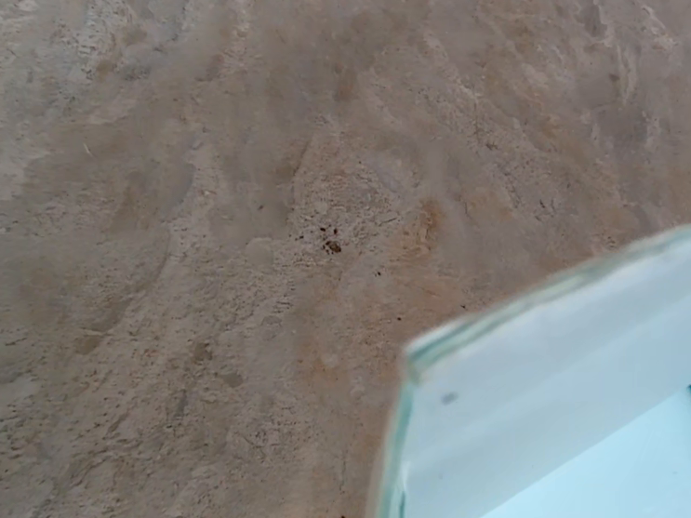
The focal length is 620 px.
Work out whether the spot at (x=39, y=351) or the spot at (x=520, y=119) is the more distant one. spot at (x=520, y=119)
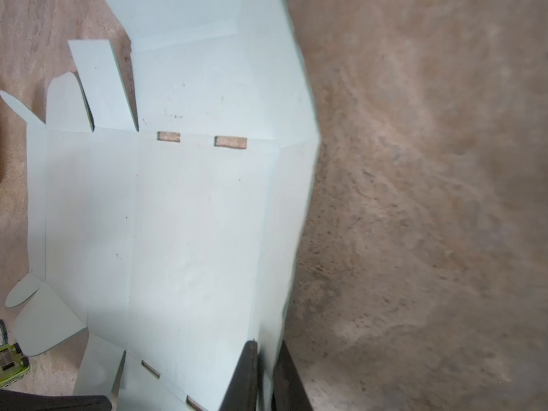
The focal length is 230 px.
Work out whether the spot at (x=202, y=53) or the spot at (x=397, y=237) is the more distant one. spot at (x=202, y=53)
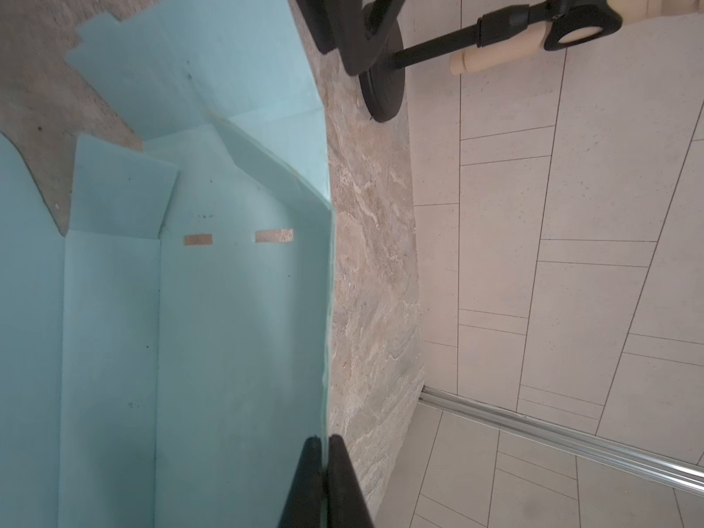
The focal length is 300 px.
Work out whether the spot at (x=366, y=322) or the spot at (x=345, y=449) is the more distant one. spot at (x=366, y=322)
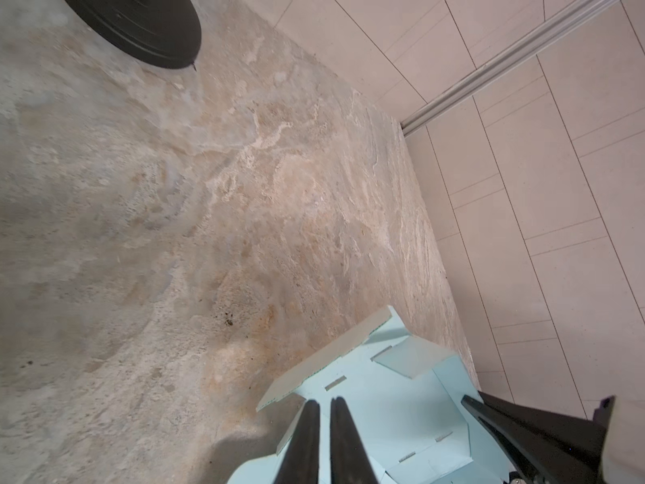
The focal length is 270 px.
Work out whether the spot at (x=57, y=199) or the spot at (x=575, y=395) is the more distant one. spot at (x=575, y=395)
